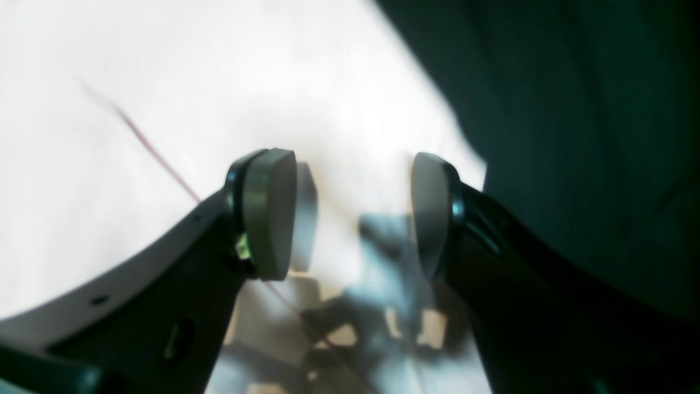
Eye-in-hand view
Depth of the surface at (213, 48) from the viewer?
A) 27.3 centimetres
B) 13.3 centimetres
B)

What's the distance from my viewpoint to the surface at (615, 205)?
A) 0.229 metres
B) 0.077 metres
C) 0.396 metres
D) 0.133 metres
D)

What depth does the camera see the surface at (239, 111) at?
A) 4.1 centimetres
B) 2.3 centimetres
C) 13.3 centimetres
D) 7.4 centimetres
C)

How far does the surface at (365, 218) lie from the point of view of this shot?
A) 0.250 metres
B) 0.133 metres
B)

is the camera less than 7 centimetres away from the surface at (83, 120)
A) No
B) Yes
A)

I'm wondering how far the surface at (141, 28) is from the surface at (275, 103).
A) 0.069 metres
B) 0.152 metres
A)

